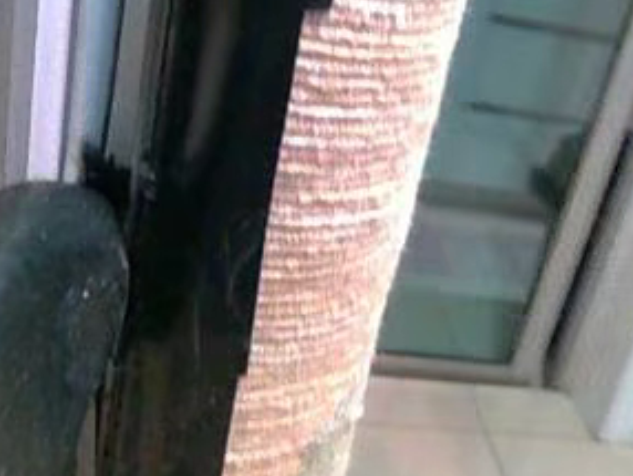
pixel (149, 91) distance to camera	3.4in
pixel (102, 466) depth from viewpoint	4.1in
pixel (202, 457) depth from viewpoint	4.1in
